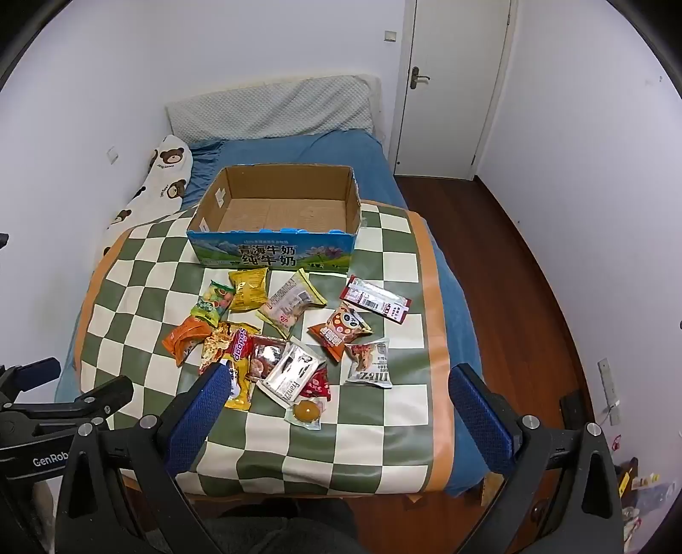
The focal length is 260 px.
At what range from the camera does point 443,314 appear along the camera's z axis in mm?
515

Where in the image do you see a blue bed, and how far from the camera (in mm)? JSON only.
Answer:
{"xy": [299, 149], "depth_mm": 1469}

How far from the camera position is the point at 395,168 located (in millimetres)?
2041

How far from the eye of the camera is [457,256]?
1.59m

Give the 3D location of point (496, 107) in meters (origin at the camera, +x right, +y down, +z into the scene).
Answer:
(1.258, -1.443, 1.455)

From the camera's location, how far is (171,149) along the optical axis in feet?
4.12

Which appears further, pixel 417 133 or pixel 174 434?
pixel 417 133

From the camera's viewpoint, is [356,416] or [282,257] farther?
[282,257]

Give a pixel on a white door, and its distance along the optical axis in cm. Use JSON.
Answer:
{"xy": [452, 85], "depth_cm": 137.4}

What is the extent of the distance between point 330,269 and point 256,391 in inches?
11.17

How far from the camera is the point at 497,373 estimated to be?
115.1 centimetres

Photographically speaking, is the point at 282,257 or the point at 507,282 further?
the point at 507,282

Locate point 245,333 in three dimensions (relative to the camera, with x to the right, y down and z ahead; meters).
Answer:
(-0.178, 0.088, 0.476)

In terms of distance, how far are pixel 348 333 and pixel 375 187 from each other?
3.141 ft

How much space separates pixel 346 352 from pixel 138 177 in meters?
1.60

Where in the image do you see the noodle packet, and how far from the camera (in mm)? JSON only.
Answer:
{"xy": [232, 354], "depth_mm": 449}

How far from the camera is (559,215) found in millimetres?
1217

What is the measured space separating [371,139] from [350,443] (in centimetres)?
172.0

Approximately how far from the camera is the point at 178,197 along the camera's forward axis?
1.20 meters

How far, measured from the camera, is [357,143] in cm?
149.9
